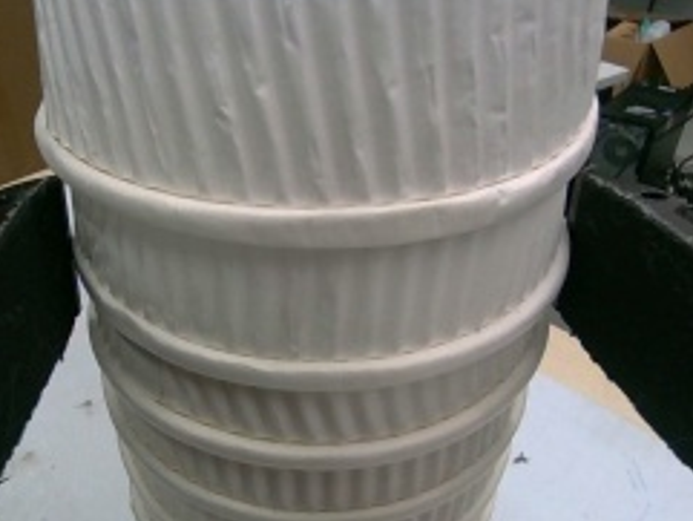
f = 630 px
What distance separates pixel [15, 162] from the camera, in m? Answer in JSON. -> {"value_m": 1.899}
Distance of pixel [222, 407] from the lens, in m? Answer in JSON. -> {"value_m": 0.073}
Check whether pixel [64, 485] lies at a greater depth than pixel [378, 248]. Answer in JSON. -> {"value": true}
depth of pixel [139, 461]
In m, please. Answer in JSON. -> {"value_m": 0.092}
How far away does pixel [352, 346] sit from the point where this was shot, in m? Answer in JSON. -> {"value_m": 0.067}
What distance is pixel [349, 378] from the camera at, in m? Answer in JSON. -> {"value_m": 0.067}
